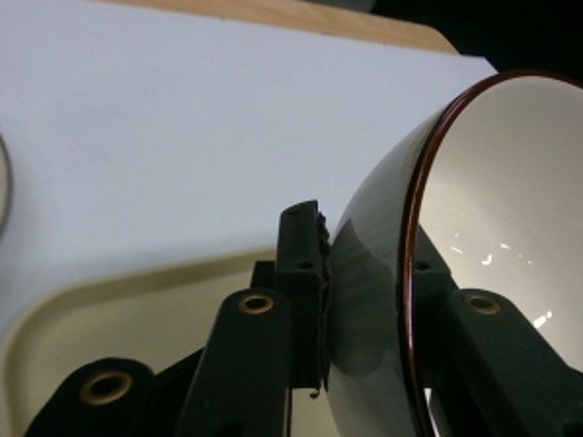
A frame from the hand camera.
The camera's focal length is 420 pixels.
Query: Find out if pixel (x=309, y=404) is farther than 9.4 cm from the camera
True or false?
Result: true
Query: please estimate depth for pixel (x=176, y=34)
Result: Looks like 33.1 cm.
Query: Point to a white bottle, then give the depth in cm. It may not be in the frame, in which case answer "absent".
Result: absent
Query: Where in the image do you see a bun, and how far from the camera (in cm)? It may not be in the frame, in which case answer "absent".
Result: absent
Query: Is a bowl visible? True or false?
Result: true
